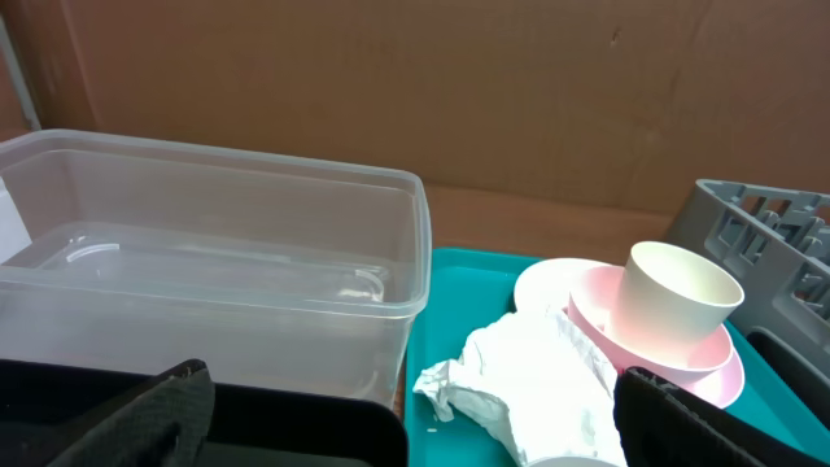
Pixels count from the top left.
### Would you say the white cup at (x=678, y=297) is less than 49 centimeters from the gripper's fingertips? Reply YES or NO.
YES

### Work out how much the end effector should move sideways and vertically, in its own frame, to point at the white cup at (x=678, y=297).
To line the gripper up with the white cup at (x=678, y=297) in its own frame, it should move 17.8 centimeters right and 9.1 centimeters down.

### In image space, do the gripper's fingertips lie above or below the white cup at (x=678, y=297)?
The gripper's fingertips appear below the white cup at (x=678, y=297) in the image.

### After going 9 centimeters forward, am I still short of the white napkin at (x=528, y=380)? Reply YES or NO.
YES

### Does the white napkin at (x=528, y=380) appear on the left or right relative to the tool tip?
The white napkin at (x=528, y=380)? right.

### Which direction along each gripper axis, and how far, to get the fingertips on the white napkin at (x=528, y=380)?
It's 7.1 centimeters right, 12.7 centimeters down and 12.7 centimeters forward in the gripper's frame.

